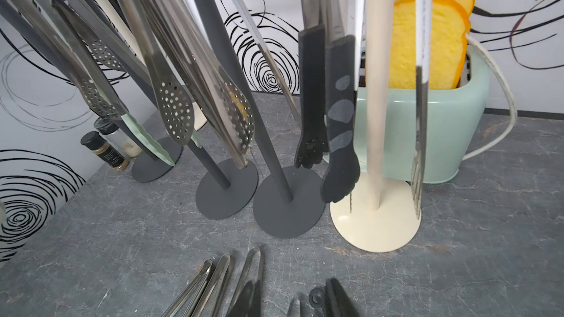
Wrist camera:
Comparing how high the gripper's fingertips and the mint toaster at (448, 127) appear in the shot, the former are lower.
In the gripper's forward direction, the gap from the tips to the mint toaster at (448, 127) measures 0.21 m.
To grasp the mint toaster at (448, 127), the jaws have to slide right.
